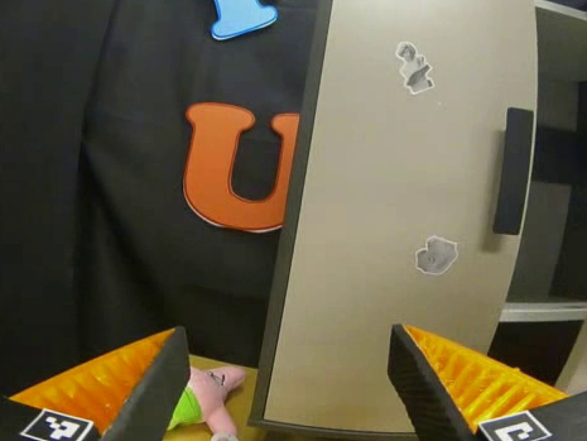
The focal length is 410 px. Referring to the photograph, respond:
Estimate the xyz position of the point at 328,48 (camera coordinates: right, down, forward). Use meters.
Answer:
(0.037, -0.203, 0.386)

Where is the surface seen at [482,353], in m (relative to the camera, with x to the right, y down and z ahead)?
(0.216, 0.184, 0.415)

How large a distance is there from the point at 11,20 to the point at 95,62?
261mm

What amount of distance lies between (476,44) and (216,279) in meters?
0.757

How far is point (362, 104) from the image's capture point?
39.1cm

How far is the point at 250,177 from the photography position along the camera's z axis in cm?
87.7

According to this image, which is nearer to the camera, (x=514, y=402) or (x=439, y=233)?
(x=514, y=402)

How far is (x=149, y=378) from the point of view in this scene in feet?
0.369

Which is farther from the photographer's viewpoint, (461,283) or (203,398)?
(203,398)

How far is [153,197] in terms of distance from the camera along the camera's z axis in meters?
0.878

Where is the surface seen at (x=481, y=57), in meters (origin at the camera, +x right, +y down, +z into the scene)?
(0.207, -0.194, 0.371)

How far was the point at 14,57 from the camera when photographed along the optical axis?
54.2cm

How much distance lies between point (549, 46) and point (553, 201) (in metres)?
0.343

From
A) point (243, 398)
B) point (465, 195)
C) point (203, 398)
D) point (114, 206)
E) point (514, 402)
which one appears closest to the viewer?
point (514, 402)

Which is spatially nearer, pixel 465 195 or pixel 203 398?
pixel 465 195

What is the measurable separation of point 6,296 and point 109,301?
0.983ft

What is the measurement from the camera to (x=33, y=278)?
0.699 m

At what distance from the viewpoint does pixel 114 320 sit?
0.918 metres

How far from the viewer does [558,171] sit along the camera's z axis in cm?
65.8

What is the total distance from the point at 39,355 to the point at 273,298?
25.70 inches

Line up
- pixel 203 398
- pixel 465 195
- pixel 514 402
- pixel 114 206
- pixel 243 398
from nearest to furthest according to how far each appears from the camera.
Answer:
pixel 514 402
pixel 465 195
pixel 203 398
pixel 243 398
pixel 114 206

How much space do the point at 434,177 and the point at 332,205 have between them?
4.35 inches

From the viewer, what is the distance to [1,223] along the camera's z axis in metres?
0.604
